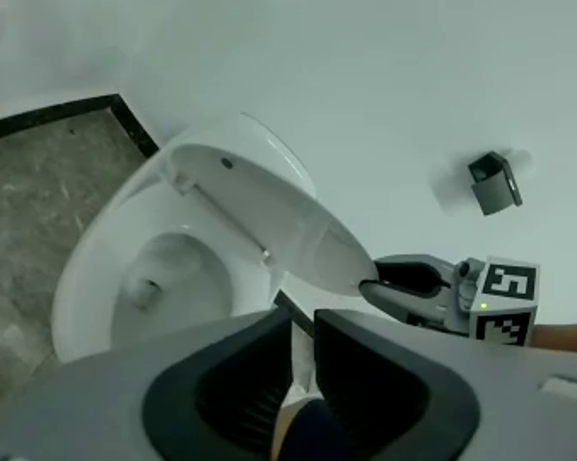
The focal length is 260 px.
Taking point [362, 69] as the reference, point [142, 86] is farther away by 19.1 cm.
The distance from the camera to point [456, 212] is 84.5 cm.
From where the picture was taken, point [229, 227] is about 58.5 cm away.
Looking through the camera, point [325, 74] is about 70.7 cm away.
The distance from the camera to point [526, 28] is 45.4 cm.
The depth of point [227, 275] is 55.0 cm.
